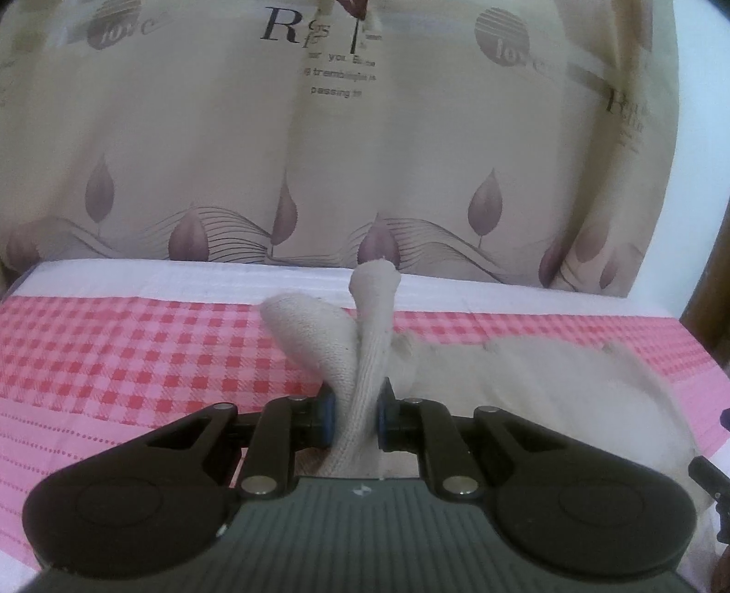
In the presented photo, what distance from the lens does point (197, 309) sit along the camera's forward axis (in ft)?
1.06

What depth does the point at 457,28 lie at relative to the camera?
0.30m

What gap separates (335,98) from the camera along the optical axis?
0.32 m

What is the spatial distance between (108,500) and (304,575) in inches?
1.60

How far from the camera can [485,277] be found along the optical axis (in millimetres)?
492

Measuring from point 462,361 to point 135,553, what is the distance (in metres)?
0.30

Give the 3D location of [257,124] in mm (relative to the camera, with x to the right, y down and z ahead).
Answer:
(-117, -189, 332)

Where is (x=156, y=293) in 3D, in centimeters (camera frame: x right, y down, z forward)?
(-23.3, -0.5, 33.3)

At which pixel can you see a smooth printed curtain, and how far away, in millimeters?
(365, 181), 387 millimeters

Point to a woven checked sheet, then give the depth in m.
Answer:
(135, 356), 0.252 m

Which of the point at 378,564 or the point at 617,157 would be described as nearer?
the point at 378,564

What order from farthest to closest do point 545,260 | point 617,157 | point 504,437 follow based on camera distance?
1. point 545,260
2. point 617,157
3. point 504,437

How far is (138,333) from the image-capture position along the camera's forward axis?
277mm

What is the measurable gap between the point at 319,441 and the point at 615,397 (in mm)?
322

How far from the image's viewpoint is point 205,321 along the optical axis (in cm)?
31.3

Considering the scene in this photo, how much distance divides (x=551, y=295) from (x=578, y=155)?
0.22 metres

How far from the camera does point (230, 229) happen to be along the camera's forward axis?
15.54 inches

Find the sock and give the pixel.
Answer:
(365, 360)

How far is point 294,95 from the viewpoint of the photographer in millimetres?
316
